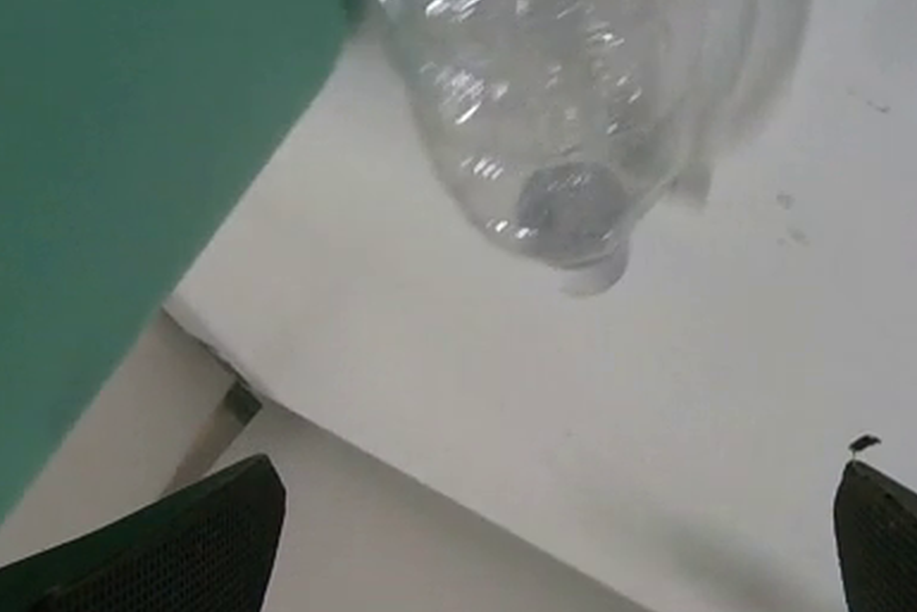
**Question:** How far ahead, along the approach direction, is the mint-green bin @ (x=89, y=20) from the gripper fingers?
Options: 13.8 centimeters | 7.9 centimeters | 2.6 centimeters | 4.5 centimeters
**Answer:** 7.9 centimeters

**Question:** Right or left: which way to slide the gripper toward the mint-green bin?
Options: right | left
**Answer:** left

